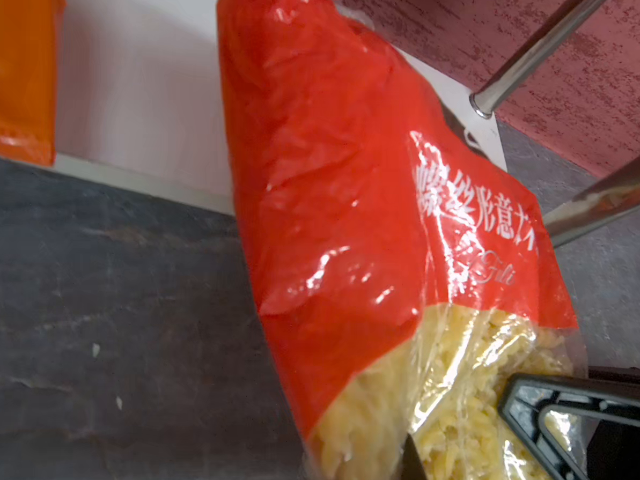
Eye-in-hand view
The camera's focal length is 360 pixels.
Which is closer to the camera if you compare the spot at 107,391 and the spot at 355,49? spot at 355,49
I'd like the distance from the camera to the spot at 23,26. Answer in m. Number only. 0.147
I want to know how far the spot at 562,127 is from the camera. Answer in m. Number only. 0.523
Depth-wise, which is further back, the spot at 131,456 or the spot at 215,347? spot at 215,347
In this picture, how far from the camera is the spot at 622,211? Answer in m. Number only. 0.207
